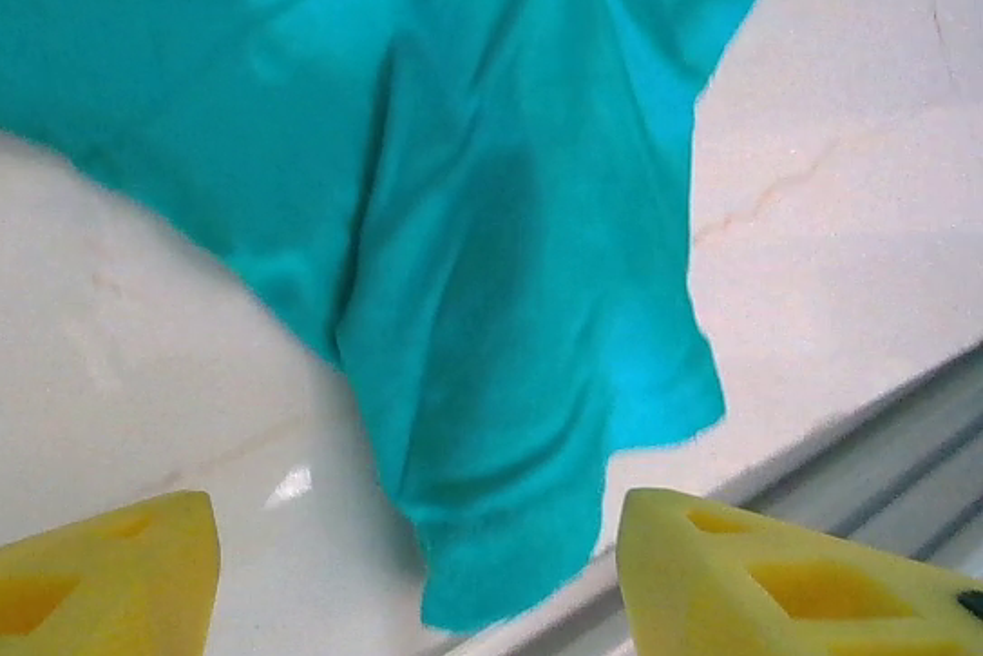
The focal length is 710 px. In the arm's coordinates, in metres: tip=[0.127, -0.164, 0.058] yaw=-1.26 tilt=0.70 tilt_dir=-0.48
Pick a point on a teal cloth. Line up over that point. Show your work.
Teal cloth: at (399, 62)
Going straight down, the gripper lands at: (295, 454)
Offset right in the picture ≈ 0.018 m
Offset up in the picture ≈ 0.074 m
Picture right, in the arm's axes = (cos(yaw), sin(yaw)) = (cos(-1.26), sin(-1.26)) = (0.306, -0.952)
Picture up, in the arm's axes = (-sin(yaw), cos(yaw)) = (0.952, 0.306)
Move = offset right × picture right + offset up × picture up = 0.018 × (0.306, -0.952) + 0.074 × (0.952, 0.306) = (0.076, 0.006) m
Target = tip + move = (0.127, -0.164) + (0.076, 0.006) = (0.203, -0.158) m
Distance to move = √(0.076² + 0.006²) = 0.076 m
Lined up before the move (within 0.02 m)? 0.076 ≥ 0.02, so no
